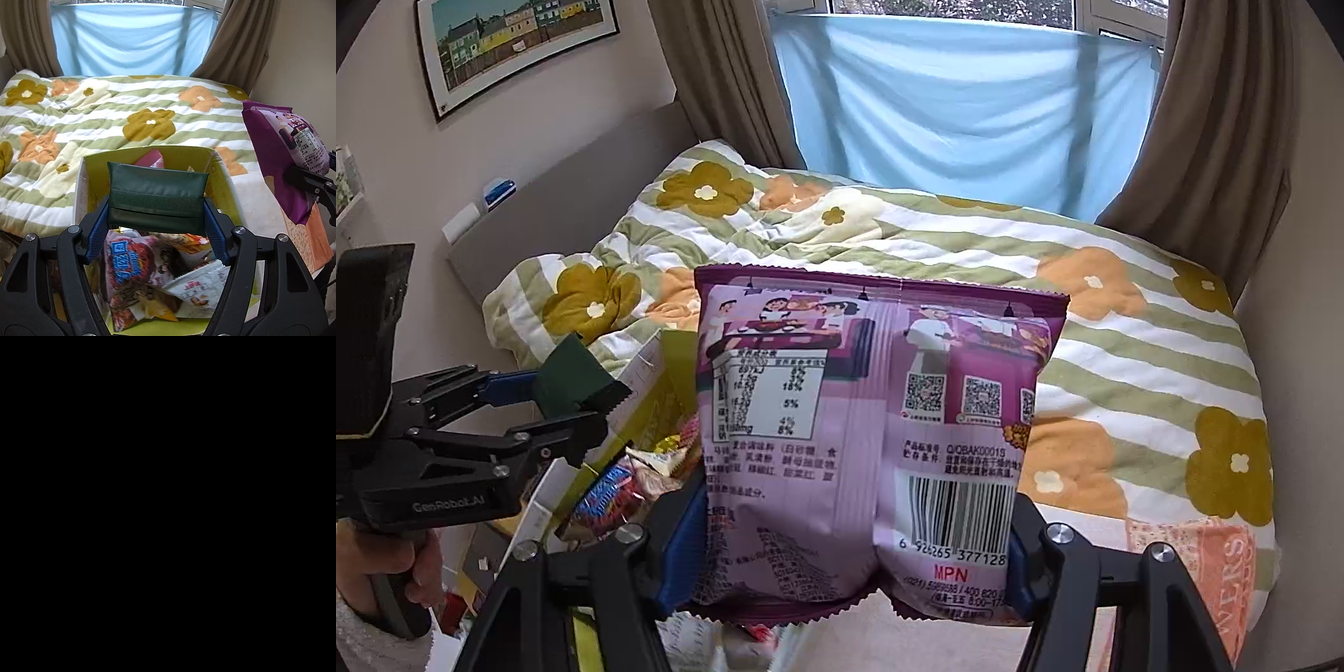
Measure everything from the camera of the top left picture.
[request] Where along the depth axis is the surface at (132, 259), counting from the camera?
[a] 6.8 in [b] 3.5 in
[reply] [a] 6.8 in
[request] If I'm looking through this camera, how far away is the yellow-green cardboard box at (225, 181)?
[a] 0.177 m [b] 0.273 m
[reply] [b] 0.273 m
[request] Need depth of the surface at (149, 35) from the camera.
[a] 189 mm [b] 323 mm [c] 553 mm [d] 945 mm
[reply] [d] 945 mm
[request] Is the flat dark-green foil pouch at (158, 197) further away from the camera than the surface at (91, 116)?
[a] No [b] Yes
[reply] [a] No
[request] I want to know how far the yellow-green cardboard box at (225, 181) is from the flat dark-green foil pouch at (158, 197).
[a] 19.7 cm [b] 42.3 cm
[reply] [a] 19.7 cm
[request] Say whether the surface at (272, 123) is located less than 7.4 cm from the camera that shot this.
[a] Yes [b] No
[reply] [b] No
